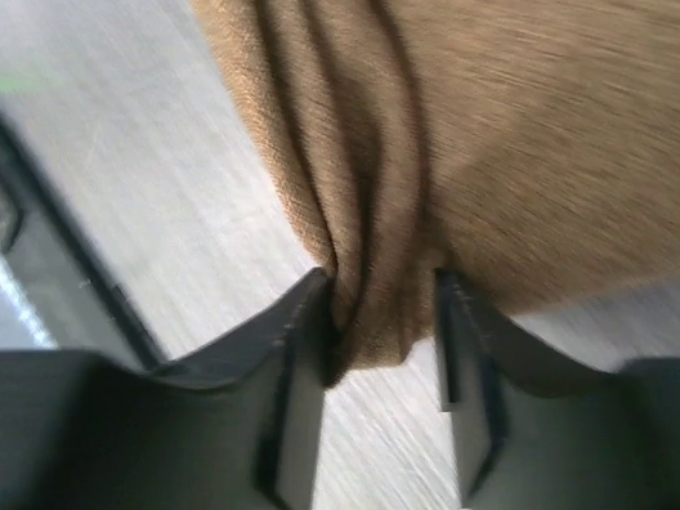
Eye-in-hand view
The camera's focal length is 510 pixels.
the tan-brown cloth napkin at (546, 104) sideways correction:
3.7 cm to the right
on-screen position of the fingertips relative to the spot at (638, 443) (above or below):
above
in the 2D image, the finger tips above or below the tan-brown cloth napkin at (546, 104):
below
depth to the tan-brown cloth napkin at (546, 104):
11.6 cm
